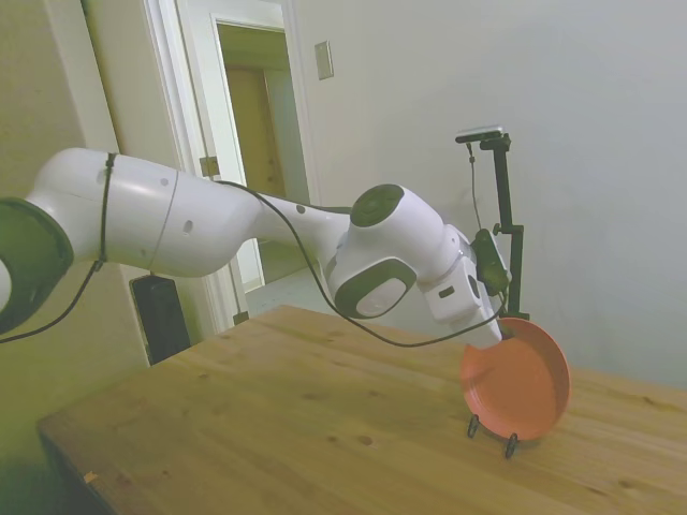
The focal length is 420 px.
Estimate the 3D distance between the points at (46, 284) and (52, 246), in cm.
3.1
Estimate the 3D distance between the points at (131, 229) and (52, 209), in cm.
6.2
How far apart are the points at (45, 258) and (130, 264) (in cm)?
8.6
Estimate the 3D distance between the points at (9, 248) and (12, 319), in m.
0.054
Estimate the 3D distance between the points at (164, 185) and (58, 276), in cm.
11.8
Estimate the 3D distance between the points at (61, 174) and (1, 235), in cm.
7.7
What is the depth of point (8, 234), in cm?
30.9
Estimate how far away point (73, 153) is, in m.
0.372
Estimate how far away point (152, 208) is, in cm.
38.6
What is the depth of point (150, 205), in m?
0.385
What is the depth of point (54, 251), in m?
0.340
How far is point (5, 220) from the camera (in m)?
0.314
